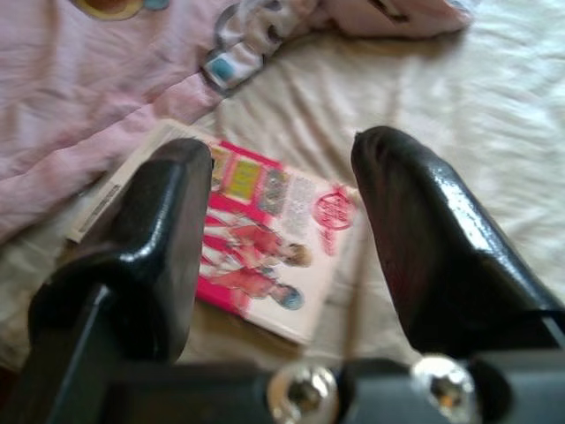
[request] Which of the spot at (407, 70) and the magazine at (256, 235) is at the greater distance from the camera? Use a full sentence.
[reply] Between the spot at (407, 70) and the magazine at (256, 235), the more distant from the lens is the spot at (407, 70).
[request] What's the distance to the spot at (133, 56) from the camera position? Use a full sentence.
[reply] The distance from the camera to the spot at (133, 56) is 14.4 inches.
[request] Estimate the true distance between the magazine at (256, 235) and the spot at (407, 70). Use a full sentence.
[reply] As the crow flies, the magazine at (256, 235) to the spot at (407, 70) is 12.8 inches.
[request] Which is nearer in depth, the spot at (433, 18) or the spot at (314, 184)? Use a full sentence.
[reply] Looking at the spot at (433, 18) and the spot at (314, 184), the camera sits closer to the spot at (314, 184).
